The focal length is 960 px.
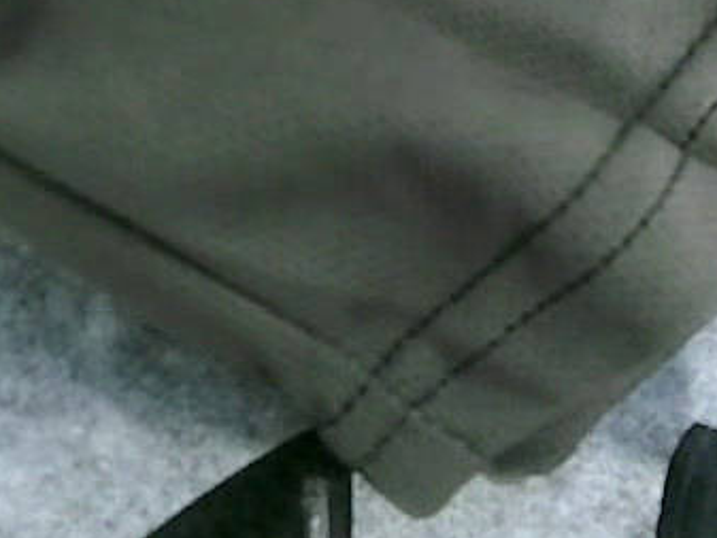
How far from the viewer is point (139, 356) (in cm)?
12.8

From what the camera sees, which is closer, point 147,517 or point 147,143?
point 147,143

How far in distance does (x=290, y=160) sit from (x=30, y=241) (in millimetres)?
36

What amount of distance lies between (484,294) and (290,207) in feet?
0.079

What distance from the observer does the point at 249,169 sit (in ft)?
0.354

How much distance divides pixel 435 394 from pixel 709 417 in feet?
0.122

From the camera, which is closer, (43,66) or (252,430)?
(43,66)

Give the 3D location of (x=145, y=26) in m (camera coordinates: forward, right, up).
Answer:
(0.109, -0.023, 0.027)

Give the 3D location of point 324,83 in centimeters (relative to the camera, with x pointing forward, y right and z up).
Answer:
(10.9, -0.4, 2.1)

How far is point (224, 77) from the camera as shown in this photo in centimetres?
10.9

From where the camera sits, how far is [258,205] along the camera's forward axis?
0.359 ft

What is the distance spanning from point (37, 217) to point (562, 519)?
0.075 m

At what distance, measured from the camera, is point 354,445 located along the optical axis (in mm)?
118

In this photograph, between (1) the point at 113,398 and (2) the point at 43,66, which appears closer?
(2) the point at 43,66

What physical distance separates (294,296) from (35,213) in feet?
0.102

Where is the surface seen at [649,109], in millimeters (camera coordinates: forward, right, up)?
(109, 34, 18)

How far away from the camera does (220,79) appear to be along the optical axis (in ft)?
0.356

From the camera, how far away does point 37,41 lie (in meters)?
0.108

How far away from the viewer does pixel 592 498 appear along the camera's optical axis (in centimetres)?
12.4

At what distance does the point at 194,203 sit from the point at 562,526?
2.47 inches

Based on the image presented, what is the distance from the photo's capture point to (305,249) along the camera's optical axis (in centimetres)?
11.1
